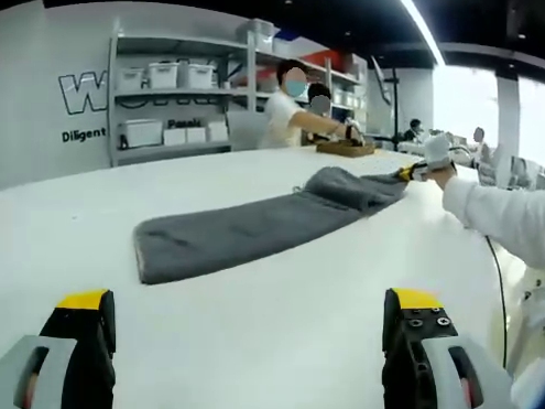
[INFO] the white table at (252, 366) observed depth (cm): 14.6
[INFO] the surface at (293, 290) observed depth (cm): 23.7
[INFO] the shelf rack at (182, 92) observed depth (cm): 188.4
[INFO] the towel at (252, 229) observed depth (cm): 35.4
[INFO] the surface at (208, 287) observed depth (cm): 23.4
[INFO] the surface at (142, 210) observed depth (cm): 42.3
[INFO] the surface at (329, 353) depth estimate (cm): 15.8
[INFO] distant one of the surface at (413, 56), the surface at (78, 73): surface at (413, 56)
